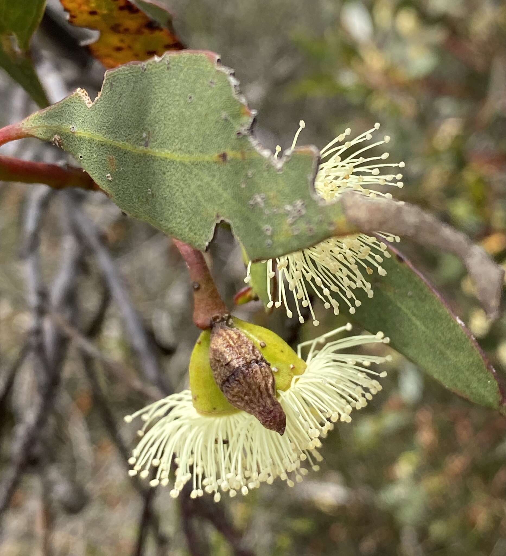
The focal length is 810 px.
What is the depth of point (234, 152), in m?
0.09
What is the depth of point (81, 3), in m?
0.12
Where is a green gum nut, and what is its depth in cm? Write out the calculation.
Pixel: (266, 347)
Edges: (190, 386), (290, 347)
Size in the image = sqrt((290 - 190)^2 + (386 - 347)^2) = 107 px
Real size: about 1.5 cm
Distance = focal length * real size / size in the image = 810 * 1.5 / 107 = 11.4 cm
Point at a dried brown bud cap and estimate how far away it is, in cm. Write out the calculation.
Pixel: (244, 376)
Edges: (214, 325), (280, 433)
Size in the image = sqrt((280 - 214)^2 + (433 - 325)^2) = 127 px
Real size: about 1.6 cm
Distance = focal length * real size / size in the image = 810 * 1.6 / 127 = 10.2 cm
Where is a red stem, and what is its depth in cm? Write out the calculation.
Pixel: (203, 288)
Edges: (186, 243), (210, 327)
Size in the image = sqrt((210 - 186)^2 + (327 - 243)^2) = 87 px
Real size: about 1.2 cm
Distance = focal length * real size / size in the image = 810 * 1.2 / 87 = 11.2 cm
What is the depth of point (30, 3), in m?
0.11
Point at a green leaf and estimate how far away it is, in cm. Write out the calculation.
Pixel: (190, 155)
Edges: (70, 95), (335, 230)
Size in the image = sqrt((335 - 70)^2 + (230 - 95)^2) = 297 px
Real size: about 3.3 cm
Distance = focal length * real size / size in the image = 810 * 3.3 / 297 = 9.0 cm
